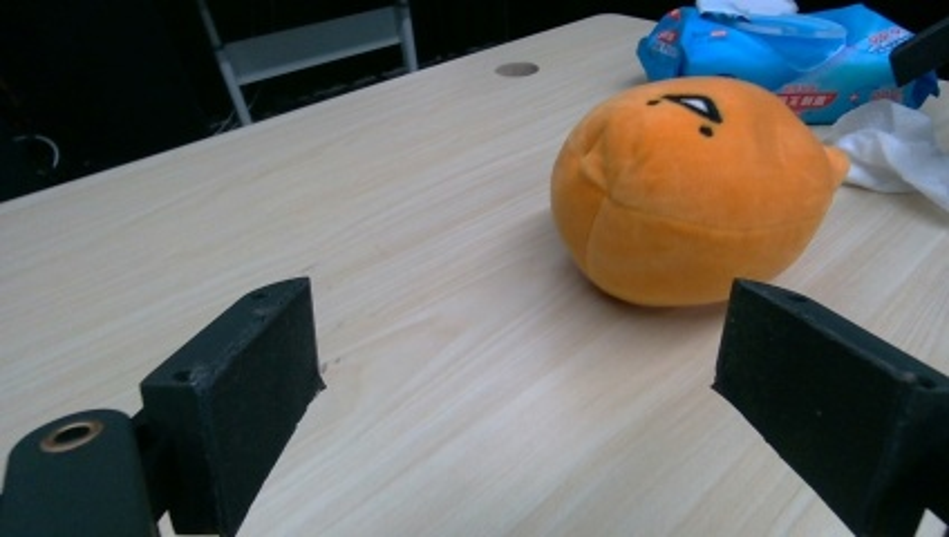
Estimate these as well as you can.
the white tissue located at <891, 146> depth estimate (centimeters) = 31.2
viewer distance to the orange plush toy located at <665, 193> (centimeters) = 19.6
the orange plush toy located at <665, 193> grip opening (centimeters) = 11.1
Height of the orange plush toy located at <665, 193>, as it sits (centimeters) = 10.7
